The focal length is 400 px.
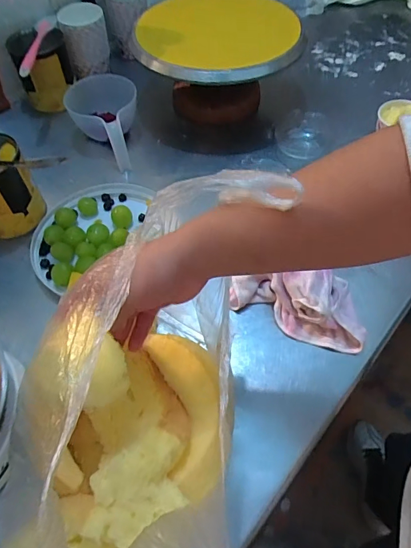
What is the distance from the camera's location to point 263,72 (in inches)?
23.18

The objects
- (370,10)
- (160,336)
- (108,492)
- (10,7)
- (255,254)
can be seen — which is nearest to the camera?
(255,254)

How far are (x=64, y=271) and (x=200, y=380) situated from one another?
238 mm

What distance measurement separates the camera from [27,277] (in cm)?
53.5

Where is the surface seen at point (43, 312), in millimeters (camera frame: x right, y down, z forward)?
(-210, 50, 513)

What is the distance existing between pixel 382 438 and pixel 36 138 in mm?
1116

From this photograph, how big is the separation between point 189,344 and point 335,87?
62.4 centimetres

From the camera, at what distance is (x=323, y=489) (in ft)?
3.482

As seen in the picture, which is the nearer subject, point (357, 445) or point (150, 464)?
point (150, 464)

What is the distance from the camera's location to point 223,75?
575 mm

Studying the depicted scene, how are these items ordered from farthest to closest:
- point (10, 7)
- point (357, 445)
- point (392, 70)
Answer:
point (357, 445) → point (392, 70) → point (10, 7)

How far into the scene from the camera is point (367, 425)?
112.3 cm

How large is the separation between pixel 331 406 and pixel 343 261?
0.228m

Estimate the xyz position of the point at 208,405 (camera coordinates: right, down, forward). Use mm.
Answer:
(3, 128, 394)

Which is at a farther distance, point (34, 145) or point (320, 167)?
point (34, 145)

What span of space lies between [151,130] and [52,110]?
0.199 metres

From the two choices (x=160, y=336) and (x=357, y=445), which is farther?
(x=357, y=445)

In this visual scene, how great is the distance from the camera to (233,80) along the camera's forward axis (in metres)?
0.584

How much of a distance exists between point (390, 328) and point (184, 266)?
30.2 centimetres

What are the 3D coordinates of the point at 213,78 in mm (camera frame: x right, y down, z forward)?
(12, -289, 577)

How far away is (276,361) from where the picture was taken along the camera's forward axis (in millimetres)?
468

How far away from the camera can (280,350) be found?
47.5cm

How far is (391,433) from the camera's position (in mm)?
1111
